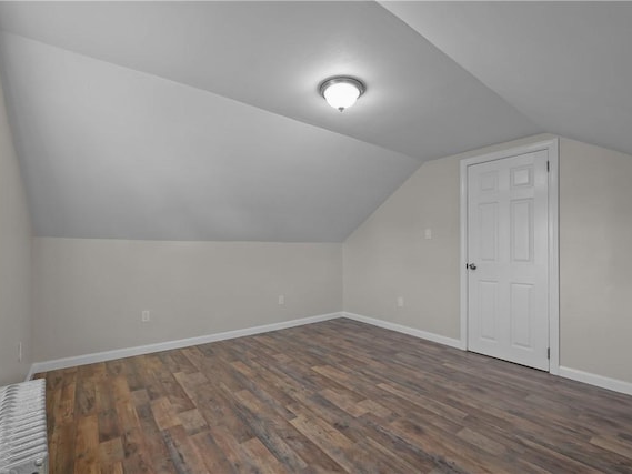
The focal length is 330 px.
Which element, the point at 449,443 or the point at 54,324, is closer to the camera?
the point at 449,443

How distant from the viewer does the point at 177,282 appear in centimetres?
383

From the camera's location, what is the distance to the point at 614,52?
127cm

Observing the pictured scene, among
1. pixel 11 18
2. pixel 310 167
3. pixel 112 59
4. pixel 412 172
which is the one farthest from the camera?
pixel 412 172

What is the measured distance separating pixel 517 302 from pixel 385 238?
1.83 meters

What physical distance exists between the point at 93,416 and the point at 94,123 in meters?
2.04

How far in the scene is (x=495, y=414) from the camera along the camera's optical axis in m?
2.27

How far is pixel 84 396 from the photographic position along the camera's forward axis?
2563mm

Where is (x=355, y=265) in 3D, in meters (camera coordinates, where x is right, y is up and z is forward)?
(0.62, -0.45, 5.15)

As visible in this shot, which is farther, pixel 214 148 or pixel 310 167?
pixel 310 167

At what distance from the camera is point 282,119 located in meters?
2.88

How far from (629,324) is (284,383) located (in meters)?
2.80

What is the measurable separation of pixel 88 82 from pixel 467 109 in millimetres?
2694

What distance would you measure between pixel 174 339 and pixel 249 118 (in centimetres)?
259

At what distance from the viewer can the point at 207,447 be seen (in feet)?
6.30

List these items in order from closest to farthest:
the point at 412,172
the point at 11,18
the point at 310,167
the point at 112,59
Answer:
the point at 11,18, the point at 112,59, the point at 310,167, the point at 412,172

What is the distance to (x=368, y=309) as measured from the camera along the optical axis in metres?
4.92

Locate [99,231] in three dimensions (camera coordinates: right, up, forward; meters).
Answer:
(-2.13, 0.05, 3.33)

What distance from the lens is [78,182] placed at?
286 centimetres

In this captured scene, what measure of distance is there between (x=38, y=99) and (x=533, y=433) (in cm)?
380

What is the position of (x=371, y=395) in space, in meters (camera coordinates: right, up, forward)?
(0.43, -1.22, 2.56)

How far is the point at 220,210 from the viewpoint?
3.73 m

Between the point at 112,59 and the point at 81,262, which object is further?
the point at 81,262
